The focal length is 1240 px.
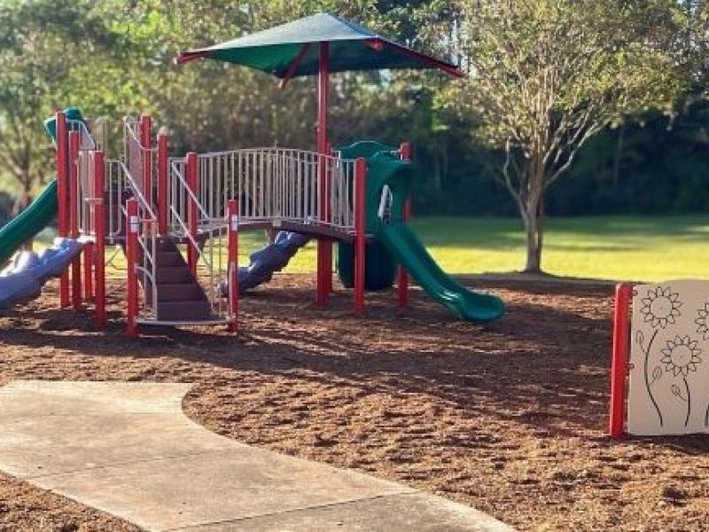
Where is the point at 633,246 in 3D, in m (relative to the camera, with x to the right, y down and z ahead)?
(7.14, -0.49, 31.67)

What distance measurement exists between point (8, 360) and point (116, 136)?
67.6 ft

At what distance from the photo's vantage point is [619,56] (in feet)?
61.7

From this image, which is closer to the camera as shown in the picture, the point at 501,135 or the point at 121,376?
the point at 121,376

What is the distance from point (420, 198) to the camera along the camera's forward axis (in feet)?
165

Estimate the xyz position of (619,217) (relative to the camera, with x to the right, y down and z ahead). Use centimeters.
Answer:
(1047, -191, 4875)

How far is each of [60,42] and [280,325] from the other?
764 inches

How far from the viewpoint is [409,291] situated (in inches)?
691

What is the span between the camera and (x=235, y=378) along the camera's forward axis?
9.78m

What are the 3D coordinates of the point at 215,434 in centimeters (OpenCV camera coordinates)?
(-87, 105, 773)

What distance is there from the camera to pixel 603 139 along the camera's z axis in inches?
1951

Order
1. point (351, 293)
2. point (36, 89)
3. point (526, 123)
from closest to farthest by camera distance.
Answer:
point (351, 293), point (526, 123), point (36, 89)

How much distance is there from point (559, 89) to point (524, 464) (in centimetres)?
1297

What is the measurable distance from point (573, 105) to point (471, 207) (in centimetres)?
3205

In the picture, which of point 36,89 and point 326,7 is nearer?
point 326,7

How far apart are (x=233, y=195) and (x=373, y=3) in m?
8.51

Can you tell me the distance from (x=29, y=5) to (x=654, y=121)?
25444mm

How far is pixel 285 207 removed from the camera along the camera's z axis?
1439 centimetres

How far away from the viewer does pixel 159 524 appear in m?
5.66

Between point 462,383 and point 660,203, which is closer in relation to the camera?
point 462,383

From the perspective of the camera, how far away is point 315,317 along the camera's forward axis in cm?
1399

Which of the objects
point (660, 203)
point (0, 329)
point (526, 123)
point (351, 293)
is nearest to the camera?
point (0, 329)

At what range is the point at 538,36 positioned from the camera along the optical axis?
18828mm
